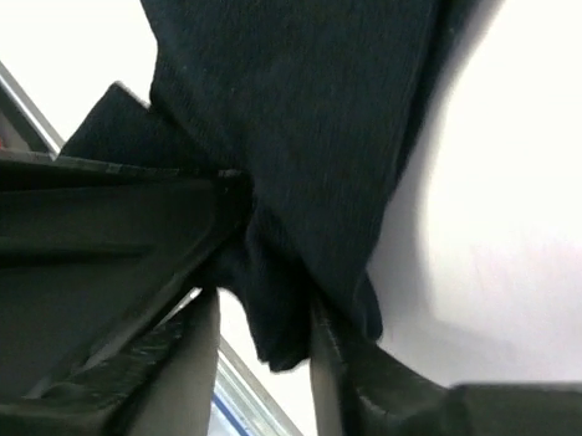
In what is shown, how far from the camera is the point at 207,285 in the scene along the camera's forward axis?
0.462 ft

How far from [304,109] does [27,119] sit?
255 mm

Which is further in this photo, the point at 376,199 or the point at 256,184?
the point at 256,184

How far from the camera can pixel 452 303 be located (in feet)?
0.37

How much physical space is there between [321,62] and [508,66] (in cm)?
3.7

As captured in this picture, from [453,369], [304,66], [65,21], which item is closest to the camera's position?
[304,66]

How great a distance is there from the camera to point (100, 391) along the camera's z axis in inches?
2.85

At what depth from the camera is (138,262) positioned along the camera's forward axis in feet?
0.40

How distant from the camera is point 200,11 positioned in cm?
11.5

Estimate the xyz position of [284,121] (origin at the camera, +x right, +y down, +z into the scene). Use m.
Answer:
(-0.002, -0.022, 0.113)

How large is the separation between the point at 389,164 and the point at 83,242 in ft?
0.25

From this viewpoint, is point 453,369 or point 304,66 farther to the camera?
point 453,369

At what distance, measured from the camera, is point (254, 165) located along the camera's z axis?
12.8 cm

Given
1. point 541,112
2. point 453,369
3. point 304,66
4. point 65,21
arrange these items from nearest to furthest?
point 541,112
point 304,66
point 453,369
point 65,21

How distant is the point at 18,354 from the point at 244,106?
78 mm

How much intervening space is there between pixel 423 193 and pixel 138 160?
0.279ft

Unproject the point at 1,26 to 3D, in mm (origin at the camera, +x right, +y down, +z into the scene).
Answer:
(-149, -99, 251)

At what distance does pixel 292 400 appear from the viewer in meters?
0.22

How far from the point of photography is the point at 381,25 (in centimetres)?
8.6

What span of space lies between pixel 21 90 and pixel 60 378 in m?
0.24

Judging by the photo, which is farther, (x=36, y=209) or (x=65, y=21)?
(x=65, y=21)

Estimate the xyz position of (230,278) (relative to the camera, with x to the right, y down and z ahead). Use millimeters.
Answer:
(-17, 17, 139)

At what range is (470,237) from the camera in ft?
0.33
